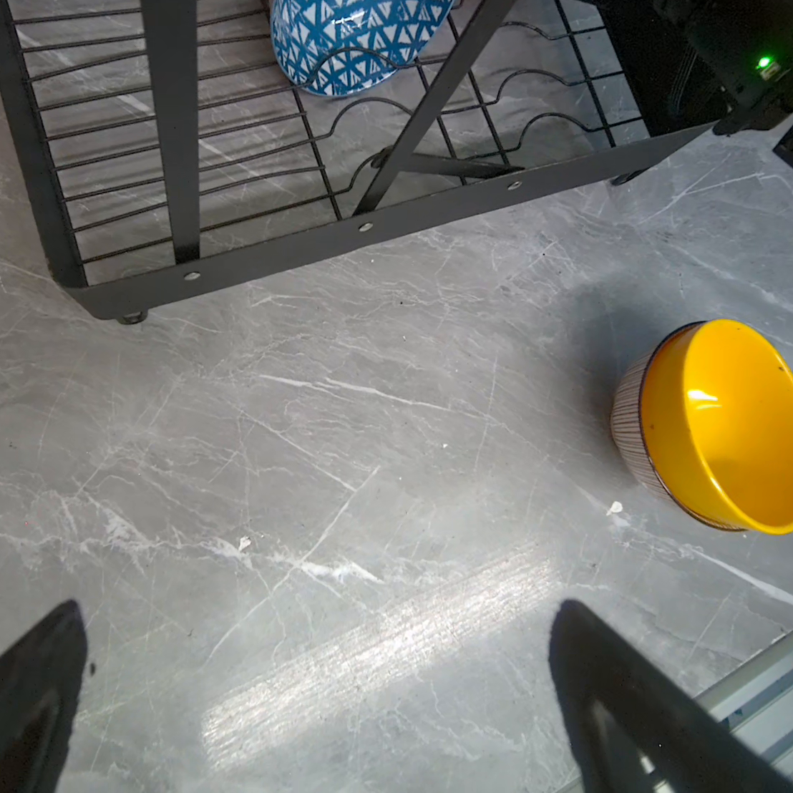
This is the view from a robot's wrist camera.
offset from gripper axis to the dish rack near (183, 197): Left by 0.052 meters and up by 0.057 meters.
end effector lateral offset to the yellow bowl near (727, 427): Right by 0.257 meters.
tool tip to the dish rack near (183, 197) along axis: 0.118 meters.
axial distance tip to the yellow bowl near (727, 427): 0.192 meters.
